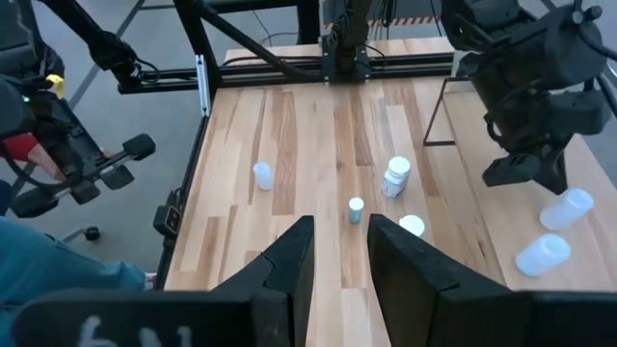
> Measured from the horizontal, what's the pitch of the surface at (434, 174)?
About 0°
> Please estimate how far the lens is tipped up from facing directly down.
About 36°
